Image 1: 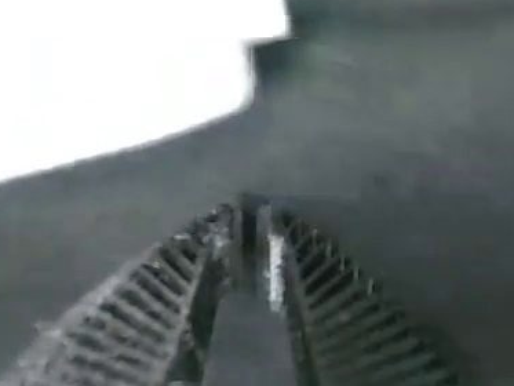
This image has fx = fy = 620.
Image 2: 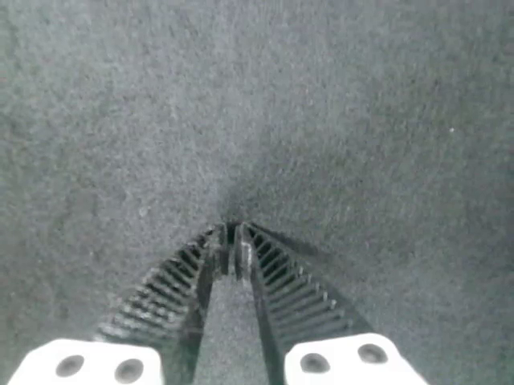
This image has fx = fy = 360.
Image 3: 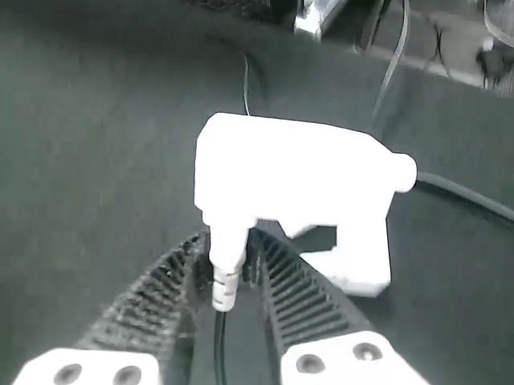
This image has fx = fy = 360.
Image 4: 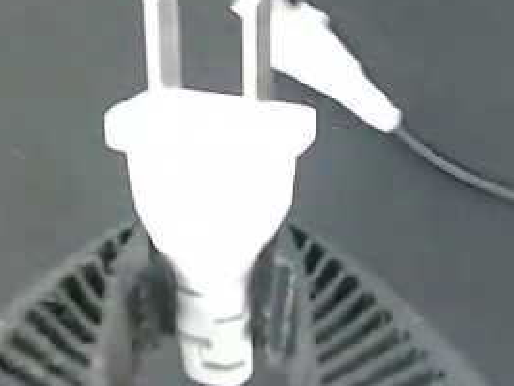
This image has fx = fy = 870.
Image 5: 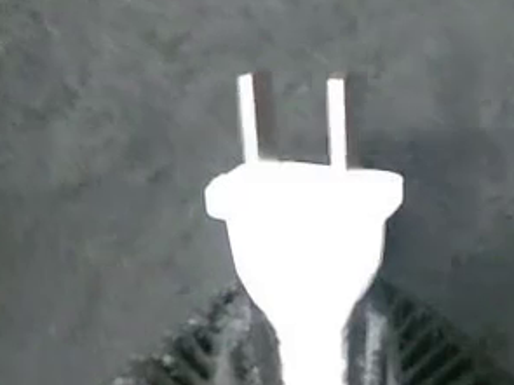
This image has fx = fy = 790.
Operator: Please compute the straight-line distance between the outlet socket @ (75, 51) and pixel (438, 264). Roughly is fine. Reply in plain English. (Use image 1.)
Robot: The Euclidean distance from the outlet socket @ (75, 51) to pixel (438, 264) measures 3 in.
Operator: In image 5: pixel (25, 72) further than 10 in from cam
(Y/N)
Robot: N
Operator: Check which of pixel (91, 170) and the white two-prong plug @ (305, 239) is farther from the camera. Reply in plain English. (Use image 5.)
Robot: Between pixel (91, 170) and the white two-prong plug @ (305, 239), the greater distance from the camera belongs to pixel (91, 170).
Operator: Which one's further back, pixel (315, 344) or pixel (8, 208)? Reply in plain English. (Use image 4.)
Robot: Between pixel (315, 344) and pixel (8, 208), the one lying at greater depth is pixel (8, 208).
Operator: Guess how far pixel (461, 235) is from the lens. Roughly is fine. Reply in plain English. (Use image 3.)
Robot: The range from the camera to pixel (461, 235) is 8 in.
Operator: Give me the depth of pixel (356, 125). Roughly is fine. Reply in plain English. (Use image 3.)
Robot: The range from the camera to pixel (356, 125) is 9 in.
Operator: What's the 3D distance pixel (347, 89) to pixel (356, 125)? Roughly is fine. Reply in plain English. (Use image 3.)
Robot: From pixel (347, 89) to pixel (356, 125) it is 1 in.
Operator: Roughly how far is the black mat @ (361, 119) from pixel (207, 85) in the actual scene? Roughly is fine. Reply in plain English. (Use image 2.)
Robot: The straight-line distance between the black mat @ (361, 119) and pixel (207, 85) is 2 in.
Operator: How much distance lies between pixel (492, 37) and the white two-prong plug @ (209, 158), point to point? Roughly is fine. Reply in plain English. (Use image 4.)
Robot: The white two-prong plug @ (209, 158) lies at a distance from pixel (492, 37) of about 7 in.
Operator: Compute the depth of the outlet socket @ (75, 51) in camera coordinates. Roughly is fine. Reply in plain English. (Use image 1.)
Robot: The distance between the lens and the outlet socket @ (75, 51) is 4 in.
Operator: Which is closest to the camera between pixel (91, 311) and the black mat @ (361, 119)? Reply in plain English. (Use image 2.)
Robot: Between pixel (91, 311) and the black mat @ (361, 119), the one closer to the camera is the black mat @ (361, 119).
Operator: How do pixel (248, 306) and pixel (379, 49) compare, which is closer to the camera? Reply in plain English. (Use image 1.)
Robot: Between pixel (248, 306) and pixel (379, 49), the one more in the foreground is pixel (379, 49).
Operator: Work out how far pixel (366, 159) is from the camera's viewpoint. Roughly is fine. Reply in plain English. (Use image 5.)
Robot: Pixel (366, 159) is at a depth of 5 in.
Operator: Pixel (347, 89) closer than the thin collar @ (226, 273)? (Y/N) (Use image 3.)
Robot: N
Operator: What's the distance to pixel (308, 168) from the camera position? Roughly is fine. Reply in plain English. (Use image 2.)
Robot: Pixel (308, 168) appears at a camera distance of 5 in.
